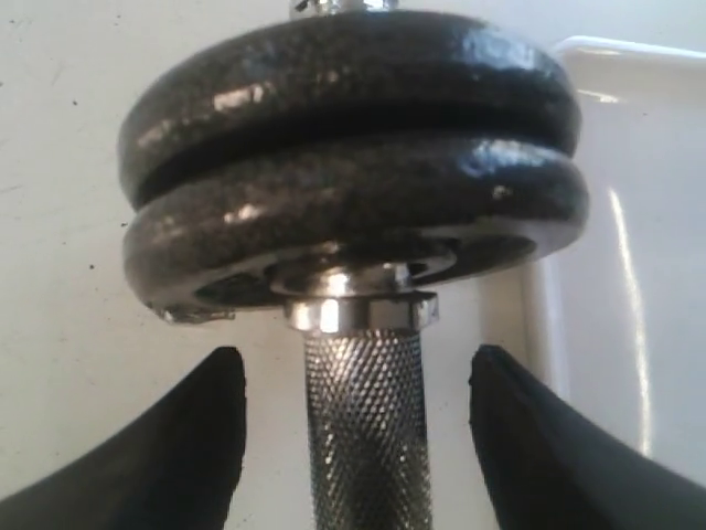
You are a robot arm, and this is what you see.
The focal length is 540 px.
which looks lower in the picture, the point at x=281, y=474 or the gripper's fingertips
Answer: the point at x=281, y=474
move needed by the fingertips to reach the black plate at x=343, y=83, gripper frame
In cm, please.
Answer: 0.3 cm to the left, 6.6 cm up, 3.2 cm back
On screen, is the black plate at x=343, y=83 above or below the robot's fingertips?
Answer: above
